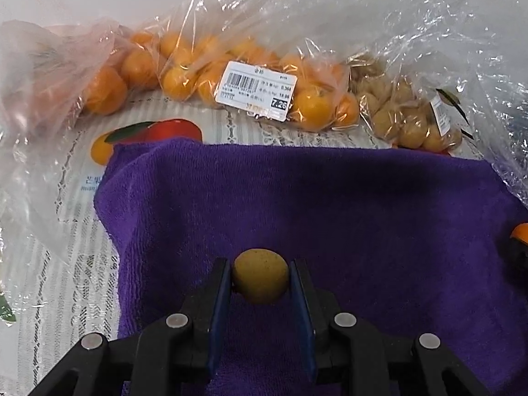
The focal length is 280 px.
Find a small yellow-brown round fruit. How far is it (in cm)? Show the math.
Location: (259, 275)
Endpoints: (261, 248), (261, 303)
Apparent size = 303 − 248 = 55 px
Actual size ≈ 2.3 cm
Distance from the camera = focal length × actual size / apparent size = 280 × 2.3 / 55 = 11.7 cm
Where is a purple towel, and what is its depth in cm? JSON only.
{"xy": [309, 207], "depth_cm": 17.0}
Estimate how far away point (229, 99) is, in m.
0.208
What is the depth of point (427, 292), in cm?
15.2
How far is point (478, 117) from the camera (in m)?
0.188
